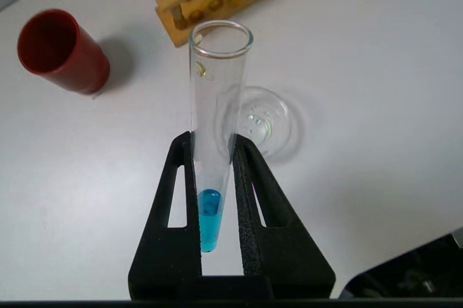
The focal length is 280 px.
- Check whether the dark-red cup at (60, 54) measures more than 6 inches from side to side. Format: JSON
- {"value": false}
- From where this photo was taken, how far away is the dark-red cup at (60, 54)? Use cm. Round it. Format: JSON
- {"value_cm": 38}
